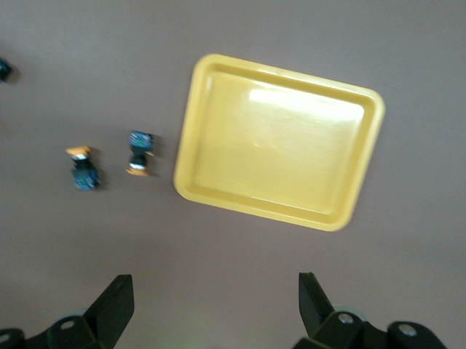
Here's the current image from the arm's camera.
| the yellow tray near x=277, y=143 vertical misalignment, end effector frame (cm; use signs: + is up) | +7.7 |
| fingers to the yellow tray near x=277, y=143 forward along the gripper's pointing direction (cm) | 37.3 |
| the yellow tray near x=277, y=143 offset from gripper (L/R) (cm; positive means right) | +9.5 |
